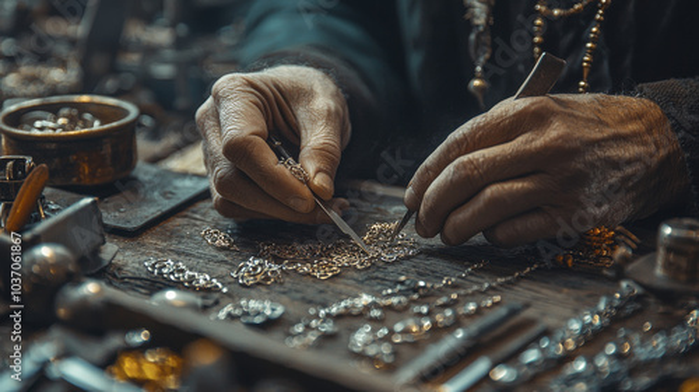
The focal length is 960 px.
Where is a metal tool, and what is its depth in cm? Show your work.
Location: (527, 88)
Endpoints: (392, 240), (559, 59)
Span in the image = sqrt((559 - 392)^2 + (240 - 59)^2) = 246 px
Physical span ≈ 14.0 cm
Distance = focal length * physical span / span in the image = 960 * 14.0 / 246 = 54.6 cm
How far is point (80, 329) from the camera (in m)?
0.45
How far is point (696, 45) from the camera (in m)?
0.63
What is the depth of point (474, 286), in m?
0.52
